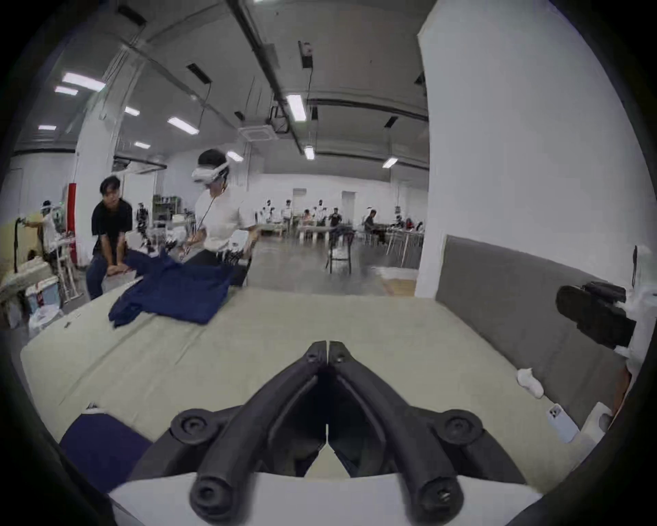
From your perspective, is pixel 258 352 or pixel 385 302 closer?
pixel 258 352

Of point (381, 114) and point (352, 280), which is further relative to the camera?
point (381, 114)

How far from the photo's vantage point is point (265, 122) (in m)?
4.265

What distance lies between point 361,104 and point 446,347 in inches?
200.36

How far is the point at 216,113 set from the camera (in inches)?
171.86

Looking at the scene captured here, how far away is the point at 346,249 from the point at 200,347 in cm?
284.0

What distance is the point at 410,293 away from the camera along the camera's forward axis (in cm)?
237.0

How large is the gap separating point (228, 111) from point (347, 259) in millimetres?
7972

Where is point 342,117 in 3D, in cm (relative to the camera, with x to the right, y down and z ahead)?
(57.4, -614.2, 667.5)

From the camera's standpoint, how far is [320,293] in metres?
2.317

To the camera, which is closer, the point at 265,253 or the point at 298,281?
the point at 298,281

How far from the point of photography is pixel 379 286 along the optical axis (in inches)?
104.51

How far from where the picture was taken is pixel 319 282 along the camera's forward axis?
8.818 ft

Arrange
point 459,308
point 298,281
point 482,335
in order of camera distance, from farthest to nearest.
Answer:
point 298,281 → point 459,308 → point 482,335

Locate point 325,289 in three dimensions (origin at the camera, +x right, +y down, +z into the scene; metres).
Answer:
(-0.039, 0.333, 2.460)

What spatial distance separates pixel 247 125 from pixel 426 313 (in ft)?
19.546

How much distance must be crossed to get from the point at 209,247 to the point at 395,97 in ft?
22.779

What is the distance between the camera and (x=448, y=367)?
1.567 feet

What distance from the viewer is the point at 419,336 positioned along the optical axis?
66.1 cm

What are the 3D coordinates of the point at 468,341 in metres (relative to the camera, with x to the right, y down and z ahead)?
(0.552, 0.308, 0.604)

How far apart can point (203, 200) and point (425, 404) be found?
1.535 m

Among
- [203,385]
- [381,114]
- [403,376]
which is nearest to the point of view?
[203,385]

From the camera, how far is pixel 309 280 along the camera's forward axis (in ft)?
8.953
